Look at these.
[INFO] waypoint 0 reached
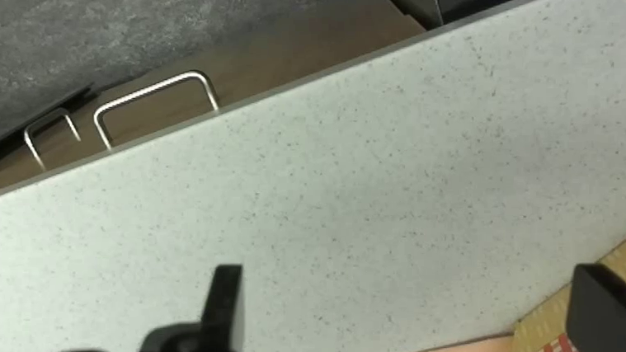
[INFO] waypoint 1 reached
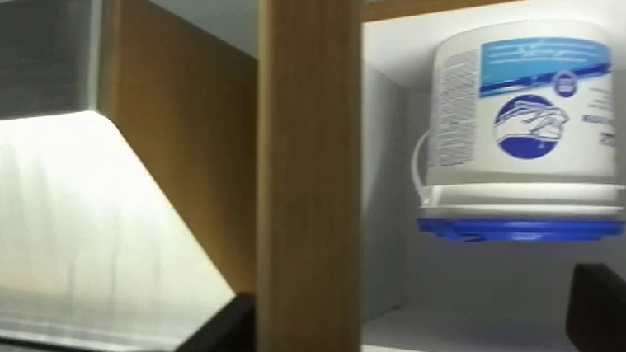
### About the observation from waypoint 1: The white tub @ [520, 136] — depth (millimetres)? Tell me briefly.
Roughly 442 mm from the viewpoint.

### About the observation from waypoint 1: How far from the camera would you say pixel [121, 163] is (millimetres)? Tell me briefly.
That's 357 mm.

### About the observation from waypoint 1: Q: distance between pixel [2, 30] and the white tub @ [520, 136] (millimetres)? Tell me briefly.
Looks like 354 mm.

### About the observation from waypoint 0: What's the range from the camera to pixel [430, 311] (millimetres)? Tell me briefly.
Pixel [430, 311] sits about 435 mm away.

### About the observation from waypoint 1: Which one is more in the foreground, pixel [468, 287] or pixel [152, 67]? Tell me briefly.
It's pixel [152, 67].

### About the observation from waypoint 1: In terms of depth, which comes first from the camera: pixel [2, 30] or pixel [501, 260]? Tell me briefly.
pixel [2, 30]

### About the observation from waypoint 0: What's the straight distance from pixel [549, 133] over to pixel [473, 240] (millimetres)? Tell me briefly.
Somewhere around 85 mm.

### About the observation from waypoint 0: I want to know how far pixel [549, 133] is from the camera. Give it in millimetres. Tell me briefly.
Roughly 379 mm from the viewpoint.

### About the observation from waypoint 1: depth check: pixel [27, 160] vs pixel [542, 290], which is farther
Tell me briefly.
The more distant is pixel [542, 290].

